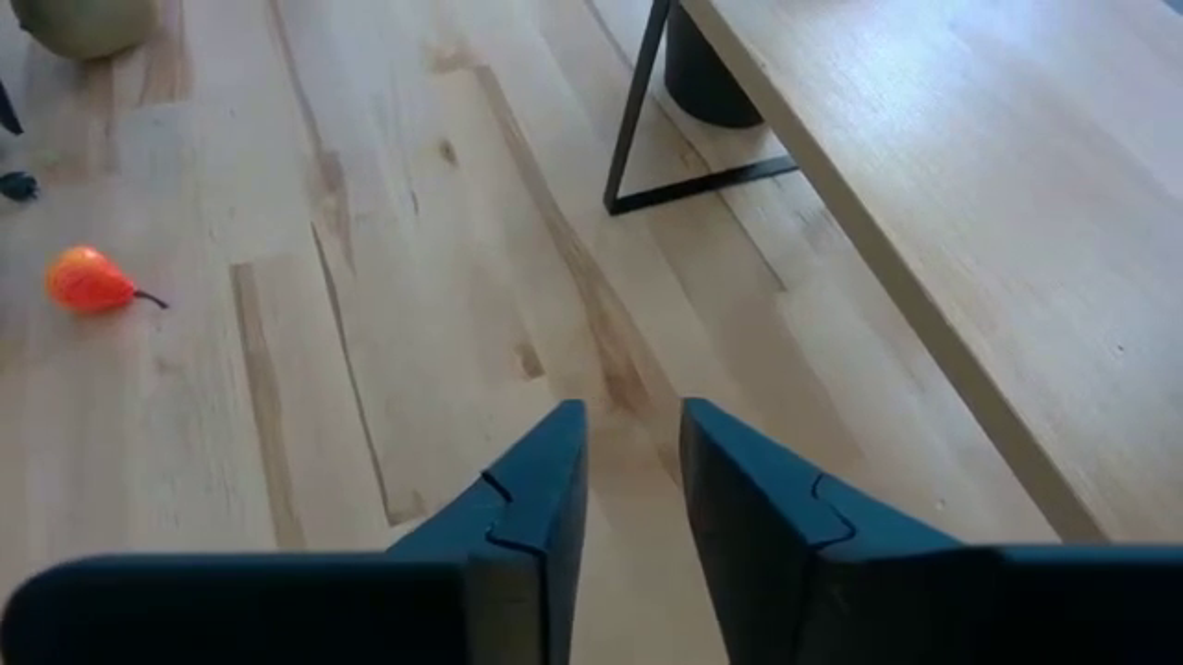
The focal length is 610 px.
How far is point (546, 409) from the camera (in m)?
0.288
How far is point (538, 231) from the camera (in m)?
0.336
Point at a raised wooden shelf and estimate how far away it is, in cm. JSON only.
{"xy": [926, 185], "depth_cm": 17.9}
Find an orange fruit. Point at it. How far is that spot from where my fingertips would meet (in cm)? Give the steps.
Where the fingertips would meet: pixel (647, 430), depth: about 10.9 cm
Orange fruit: pixel (89, 283), depth: about 27.0 cm
Forward = object depth - fingertip depth = 27.0 - 10.9 = 16.1 cm
Right of the fingertips: about -23.7 cm
Down from the fingertips: about -3.9 cm
Straight-line distance = sqrt(forward^2 + right^2 + down^2) = sqrt(16.1^2 + (-23.7)^2 + (-3.9)^2) = 28.9 cm
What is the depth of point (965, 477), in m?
0.294
